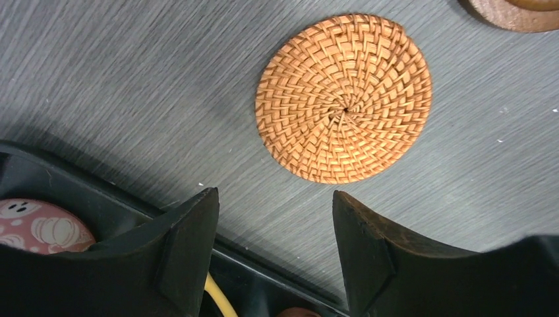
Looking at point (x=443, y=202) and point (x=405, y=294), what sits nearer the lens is point (x=405, y=294).
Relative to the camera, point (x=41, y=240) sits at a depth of 190 mm.
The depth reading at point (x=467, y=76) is 170 mm.
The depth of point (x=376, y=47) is 158 mm.
